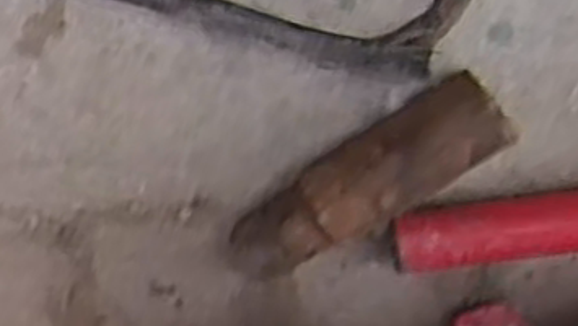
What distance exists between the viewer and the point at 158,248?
582 mm

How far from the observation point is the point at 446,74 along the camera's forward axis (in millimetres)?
553

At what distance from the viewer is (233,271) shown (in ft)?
1.905

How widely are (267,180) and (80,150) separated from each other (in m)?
0.095

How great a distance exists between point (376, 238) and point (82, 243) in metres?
0.148

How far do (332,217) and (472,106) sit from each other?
0.081 meters

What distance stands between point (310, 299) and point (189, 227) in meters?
0.070

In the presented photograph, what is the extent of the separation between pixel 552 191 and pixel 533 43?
0.075 meters

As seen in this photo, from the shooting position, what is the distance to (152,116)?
56.9 cm

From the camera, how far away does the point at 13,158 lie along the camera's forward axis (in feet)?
1.886

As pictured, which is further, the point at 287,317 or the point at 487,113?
the point at 287,317

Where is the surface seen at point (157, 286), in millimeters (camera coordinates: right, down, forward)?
(-67, 62, 583)

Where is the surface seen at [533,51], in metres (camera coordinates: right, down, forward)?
(0.116, -0.054, 0.563)

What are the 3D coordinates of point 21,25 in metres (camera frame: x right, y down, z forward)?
(-0.131, -0.067, 0.555)

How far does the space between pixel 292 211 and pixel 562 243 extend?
5.23 inches

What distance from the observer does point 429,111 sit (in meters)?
0.535

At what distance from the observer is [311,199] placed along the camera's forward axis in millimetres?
543

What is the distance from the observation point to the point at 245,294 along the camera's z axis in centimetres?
58.3

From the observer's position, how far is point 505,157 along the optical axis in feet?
1.877
